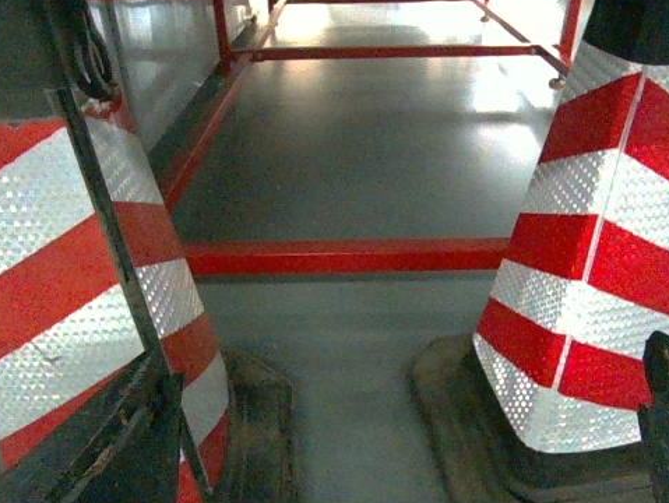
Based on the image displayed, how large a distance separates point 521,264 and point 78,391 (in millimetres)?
456

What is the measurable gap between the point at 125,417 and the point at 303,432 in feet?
2.357

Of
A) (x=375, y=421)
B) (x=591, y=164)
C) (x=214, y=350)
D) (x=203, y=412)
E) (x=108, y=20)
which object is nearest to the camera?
(x=591, y=164)

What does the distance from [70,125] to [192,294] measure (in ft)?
0.796

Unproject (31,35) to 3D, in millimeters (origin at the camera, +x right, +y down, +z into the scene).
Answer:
(-196, -140, 369)

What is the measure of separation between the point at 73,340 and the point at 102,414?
40.4 cm

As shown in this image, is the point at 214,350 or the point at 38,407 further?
the point at 214,350

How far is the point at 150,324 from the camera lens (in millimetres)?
466

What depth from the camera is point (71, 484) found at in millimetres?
73

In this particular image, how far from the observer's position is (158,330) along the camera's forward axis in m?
0.484

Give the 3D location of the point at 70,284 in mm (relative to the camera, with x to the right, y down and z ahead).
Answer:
(-201, 25, 438)

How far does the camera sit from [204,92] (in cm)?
180.8

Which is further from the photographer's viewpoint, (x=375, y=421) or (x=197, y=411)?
(x=375, y=421)

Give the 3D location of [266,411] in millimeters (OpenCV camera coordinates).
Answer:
(-86, 202, 721)

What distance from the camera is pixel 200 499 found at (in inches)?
21.66

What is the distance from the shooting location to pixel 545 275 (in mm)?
571

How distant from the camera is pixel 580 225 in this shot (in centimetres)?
51.7

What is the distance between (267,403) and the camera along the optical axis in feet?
2.405

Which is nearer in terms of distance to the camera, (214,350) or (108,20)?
(214,350)

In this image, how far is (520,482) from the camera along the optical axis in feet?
2.096

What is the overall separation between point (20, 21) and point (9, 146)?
0.084m

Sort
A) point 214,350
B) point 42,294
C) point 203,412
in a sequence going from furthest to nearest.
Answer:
point 214,350 → point 203,412 → point 42,294
